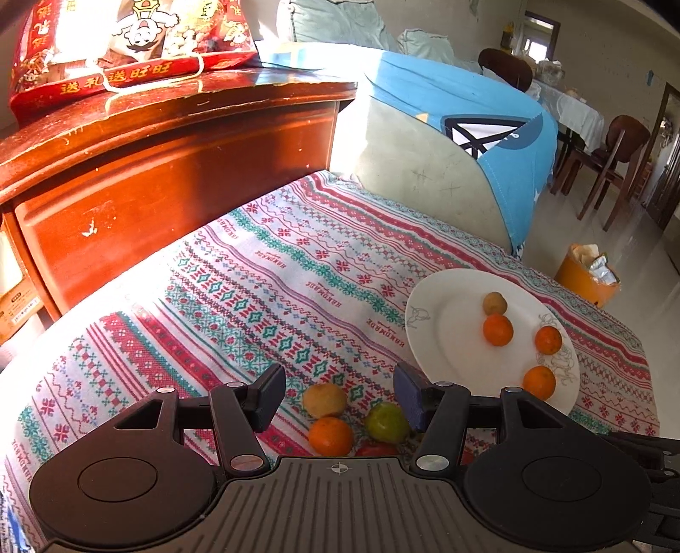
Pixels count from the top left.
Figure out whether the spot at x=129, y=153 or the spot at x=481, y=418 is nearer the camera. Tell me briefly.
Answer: The spot at x=481, y=418 is nearer the lens.
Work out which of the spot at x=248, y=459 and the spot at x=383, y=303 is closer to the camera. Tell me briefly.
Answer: The spot at x=248, y=459 is closest.
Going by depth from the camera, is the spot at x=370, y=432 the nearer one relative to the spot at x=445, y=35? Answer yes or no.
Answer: yes
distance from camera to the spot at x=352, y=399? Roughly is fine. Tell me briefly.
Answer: Estimated at 23 centimeters.
